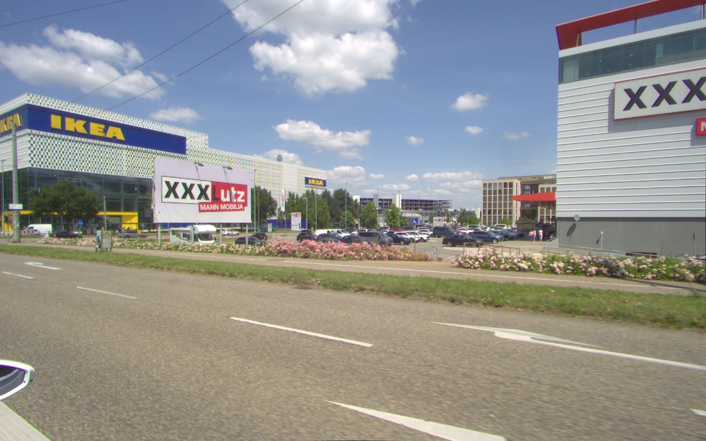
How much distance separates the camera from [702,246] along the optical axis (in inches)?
1604

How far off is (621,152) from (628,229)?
9.18m

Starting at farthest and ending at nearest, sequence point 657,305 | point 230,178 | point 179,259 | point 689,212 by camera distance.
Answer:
point 689,212, point 230,178, point 179,259, point 657,305

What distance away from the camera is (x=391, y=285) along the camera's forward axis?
8.72 metres

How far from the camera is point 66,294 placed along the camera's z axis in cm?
816

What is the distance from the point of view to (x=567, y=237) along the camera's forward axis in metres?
48.0

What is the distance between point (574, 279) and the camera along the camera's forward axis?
33.4 ft

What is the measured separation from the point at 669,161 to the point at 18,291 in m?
56.6

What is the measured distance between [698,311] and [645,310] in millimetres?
836

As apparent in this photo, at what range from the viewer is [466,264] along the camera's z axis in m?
12.6

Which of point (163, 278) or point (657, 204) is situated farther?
point (657, 204)

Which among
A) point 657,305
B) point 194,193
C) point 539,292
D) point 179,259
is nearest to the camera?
point 657,305

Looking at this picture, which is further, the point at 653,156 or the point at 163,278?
the point at 653,156

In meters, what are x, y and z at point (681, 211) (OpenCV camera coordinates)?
(37.75, -1.78, 41.55)

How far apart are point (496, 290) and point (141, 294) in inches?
317

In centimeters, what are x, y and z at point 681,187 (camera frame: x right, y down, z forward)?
(3773, -434, 4150)

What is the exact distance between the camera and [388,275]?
10.1 m

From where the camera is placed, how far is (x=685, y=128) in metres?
41.3

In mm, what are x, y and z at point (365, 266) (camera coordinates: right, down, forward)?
(432, 1367, 13085)

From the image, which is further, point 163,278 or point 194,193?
point 194,193

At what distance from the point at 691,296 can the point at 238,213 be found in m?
27.6

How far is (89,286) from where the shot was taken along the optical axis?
936 centimetres

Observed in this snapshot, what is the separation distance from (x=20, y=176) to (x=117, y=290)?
41.2 meters
